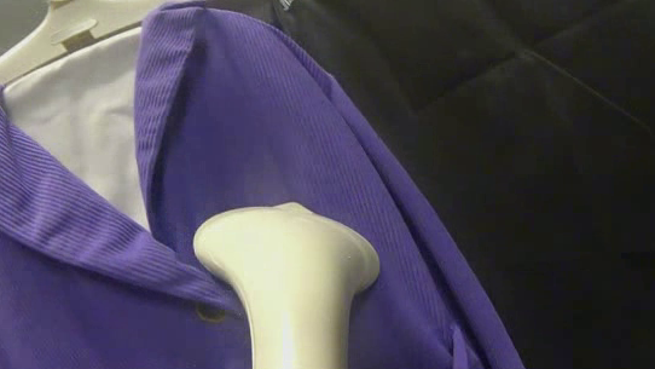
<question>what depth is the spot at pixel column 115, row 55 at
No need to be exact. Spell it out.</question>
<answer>twenty-eight centimetres</answer>
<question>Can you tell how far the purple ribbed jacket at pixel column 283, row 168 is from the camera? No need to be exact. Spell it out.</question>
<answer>twenty-five centimetres</answer>
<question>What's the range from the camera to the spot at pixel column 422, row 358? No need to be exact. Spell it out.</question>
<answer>twenty-two centimetres</answer>
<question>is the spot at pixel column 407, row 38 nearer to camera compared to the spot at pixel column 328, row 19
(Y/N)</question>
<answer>Y</answer>
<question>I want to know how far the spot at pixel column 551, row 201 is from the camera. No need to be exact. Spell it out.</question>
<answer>fifty-nine centimetres</answer>
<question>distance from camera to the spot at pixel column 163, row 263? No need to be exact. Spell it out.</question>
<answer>twenty centimetres</answer>
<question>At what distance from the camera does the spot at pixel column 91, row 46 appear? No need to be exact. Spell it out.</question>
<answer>twenty-eight centimetres</answer>
